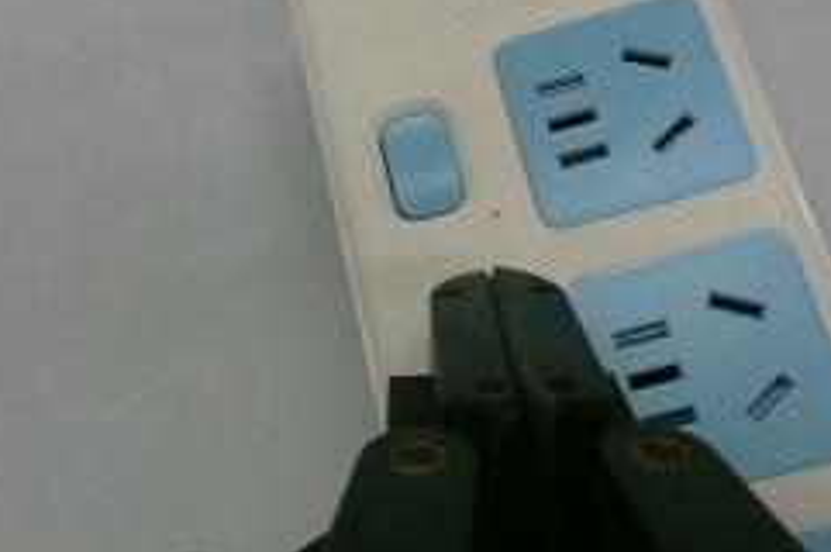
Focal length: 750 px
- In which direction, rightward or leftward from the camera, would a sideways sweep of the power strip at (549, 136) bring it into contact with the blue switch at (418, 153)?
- leftward
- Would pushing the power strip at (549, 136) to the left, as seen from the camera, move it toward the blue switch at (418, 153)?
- yes
